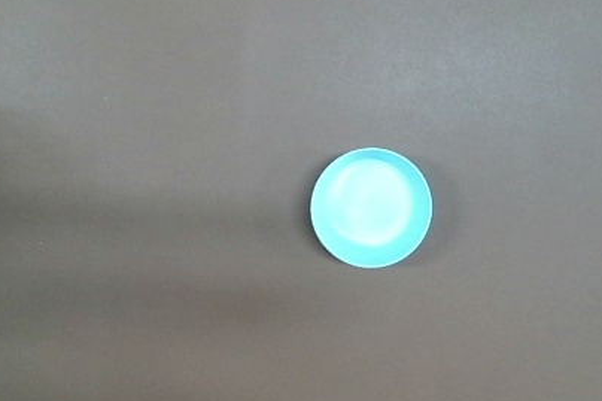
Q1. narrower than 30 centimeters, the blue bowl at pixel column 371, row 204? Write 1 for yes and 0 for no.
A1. 1

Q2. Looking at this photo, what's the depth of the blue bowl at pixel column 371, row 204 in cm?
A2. I'd estimate 60.3 centimeters.

